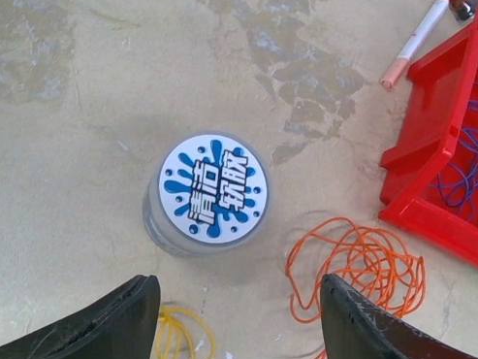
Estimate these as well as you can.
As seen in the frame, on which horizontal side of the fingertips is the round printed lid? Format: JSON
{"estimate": "left"}
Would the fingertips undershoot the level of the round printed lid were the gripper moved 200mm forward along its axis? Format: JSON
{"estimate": false}
